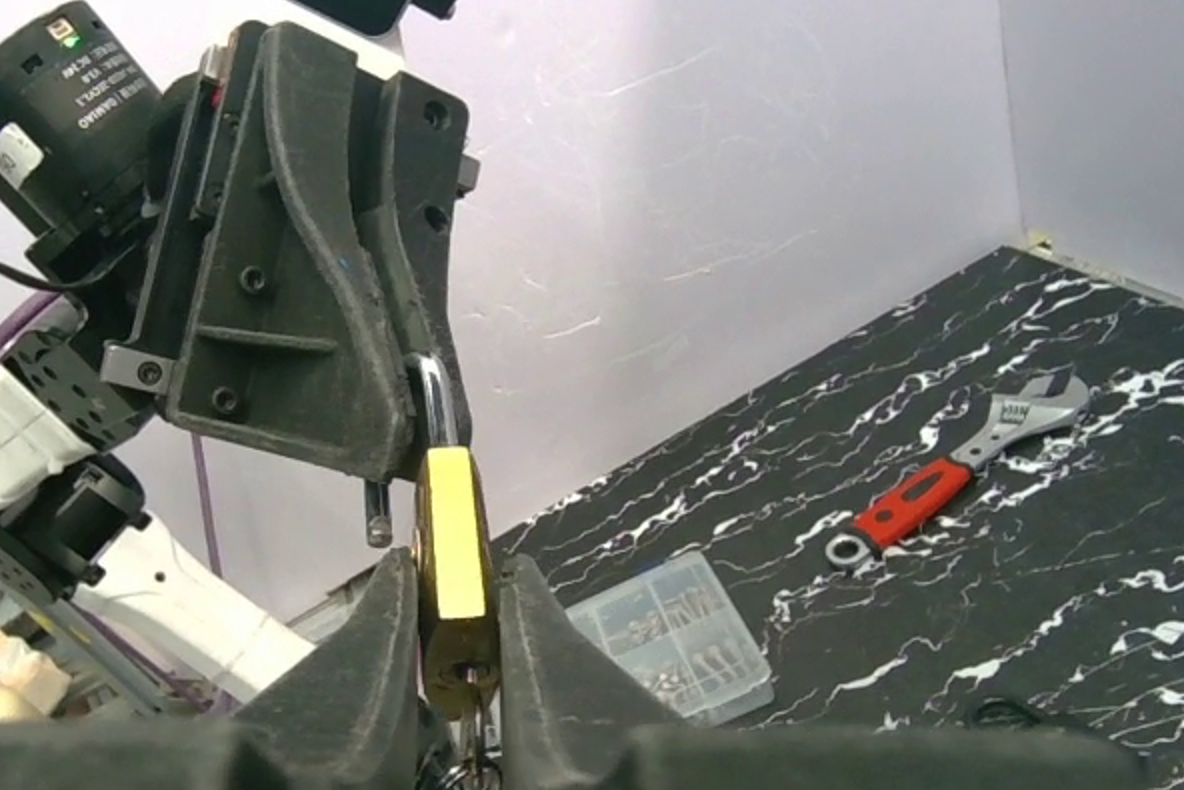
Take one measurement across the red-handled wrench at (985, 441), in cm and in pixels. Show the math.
Actual span: about 25.2 cm
Opposite edges: (827, 546), (1079, 380)
Span in pixels = sqrt((1079 - 827)^2 + (546 - 380)^2) = 302 px
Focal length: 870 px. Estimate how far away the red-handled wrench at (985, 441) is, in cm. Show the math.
Distance from the camera = focal length * actual span / span in pixels = 870 * 25.2 / 302 = 72.6 cm
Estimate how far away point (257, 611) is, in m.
0.575
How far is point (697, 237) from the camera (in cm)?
83.2
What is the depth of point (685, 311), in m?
0.870
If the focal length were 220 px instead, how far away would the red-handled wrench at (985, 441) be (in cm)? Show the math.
Distance from the camera = focal length * actual span / span in pixels = 220 * 25.2 / 302 = 18.4 cm
